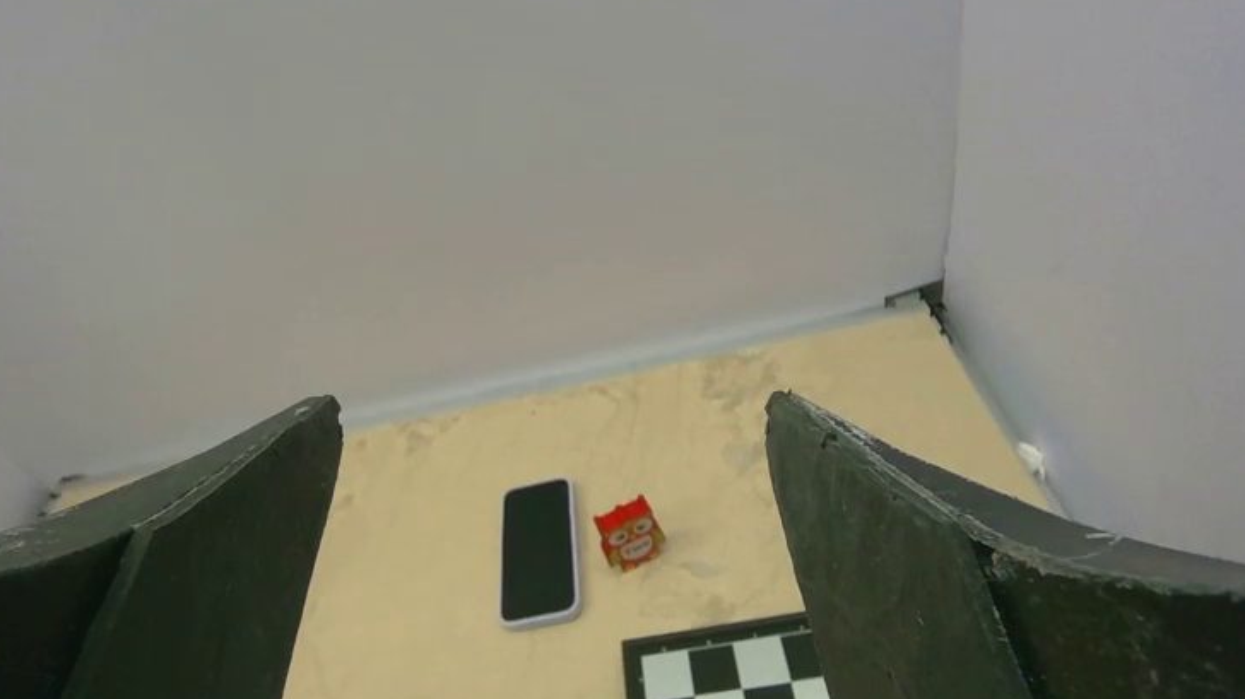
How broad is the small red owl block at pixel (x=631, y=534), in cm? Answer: Around 5.3 centimeters across.
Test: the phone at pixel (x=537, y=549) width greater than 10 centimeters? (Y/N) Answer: N
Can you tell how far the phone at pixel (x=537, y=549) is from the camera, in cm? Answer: That's 69.2 centimeters.
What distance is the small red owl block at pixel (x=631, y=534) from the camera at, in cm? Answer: About 63.4 centimeters.
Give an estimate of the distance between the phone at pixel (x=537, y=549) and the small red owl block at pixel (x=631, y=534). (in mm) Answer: It's about 105 millimeters.
